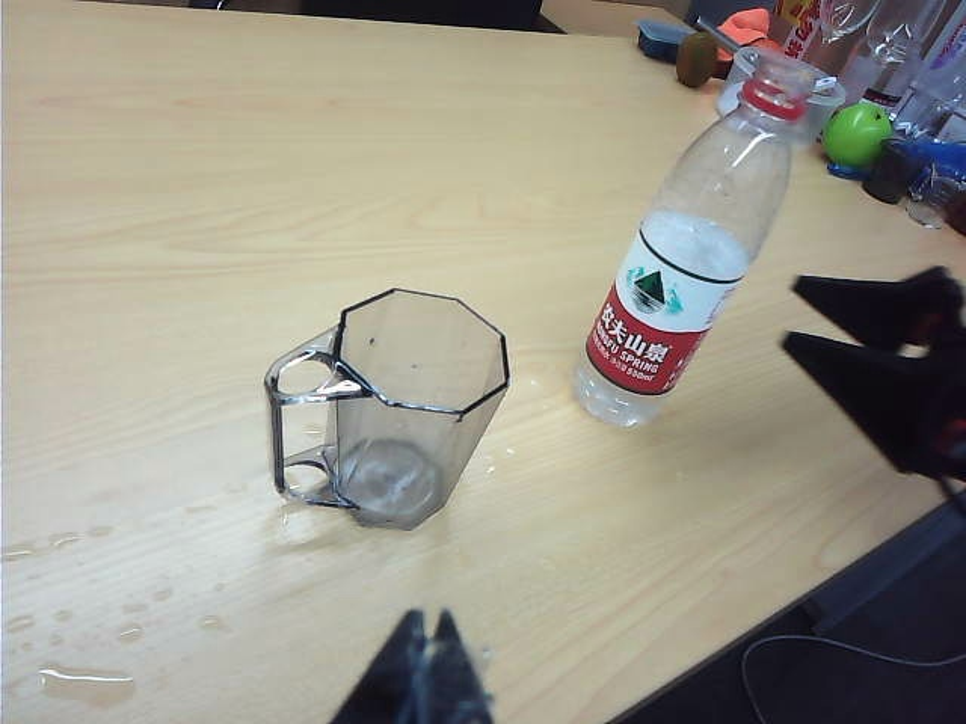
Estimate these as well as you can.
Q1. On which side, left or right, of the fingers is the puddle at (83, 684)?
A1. left

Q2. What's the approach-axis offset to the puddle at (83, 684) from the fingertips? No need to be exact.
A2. 4 inches

